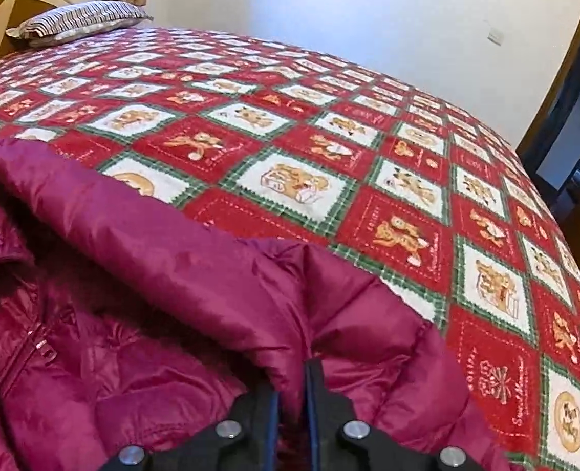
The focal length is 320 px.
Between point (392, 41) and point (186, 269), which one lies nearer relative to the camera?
point (186, 269)

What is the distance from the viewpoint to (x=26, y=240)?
131mm

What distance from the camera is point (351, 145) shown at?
1.150 ft

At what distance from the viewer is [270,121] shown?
0.348m

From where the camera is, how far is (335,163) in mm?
303

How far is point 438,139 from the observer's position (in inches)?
18.53

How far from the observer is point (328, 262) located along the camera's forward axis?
0.512 feet

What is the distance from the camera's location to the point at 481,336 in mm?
178

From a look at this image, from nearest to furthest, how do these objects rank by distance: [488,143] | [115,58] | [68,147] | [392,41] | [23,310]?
1. [23,310]
2. [68,147]
3. [115,58]
4. [488,143]
5. [392,41]

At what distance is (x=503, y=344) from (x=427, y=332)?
95mm

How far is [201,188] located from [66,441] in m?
0.186

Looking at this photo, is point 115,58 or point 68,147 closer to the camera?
point 68,147

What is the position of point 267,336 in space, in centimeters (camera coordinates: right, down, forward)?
(-0.8, 3.5, 10.5)

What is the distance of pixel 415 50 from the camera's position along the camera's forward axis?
1507 mm

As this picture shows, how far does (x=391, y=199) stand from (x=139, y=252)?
22.3cm

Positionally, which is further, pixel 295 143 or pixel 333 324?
pixel 295 143

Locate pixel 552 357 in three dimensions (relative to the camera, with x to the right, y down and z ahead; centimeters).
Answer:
(21.8, 8.8, 17.6)

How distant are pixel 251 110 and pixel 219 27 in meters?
1.914

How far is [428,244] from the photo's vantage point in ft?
0.785

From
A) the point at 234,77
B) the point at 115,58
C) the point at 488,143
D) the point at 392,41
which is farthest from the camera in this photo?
the point at 392,41

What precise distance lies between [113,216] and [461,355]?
0.683ft

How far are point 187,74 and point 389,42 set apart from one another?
156.9cm

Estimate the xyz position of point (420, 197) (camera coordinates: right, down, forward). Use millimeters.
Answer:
(130, -41, 297)
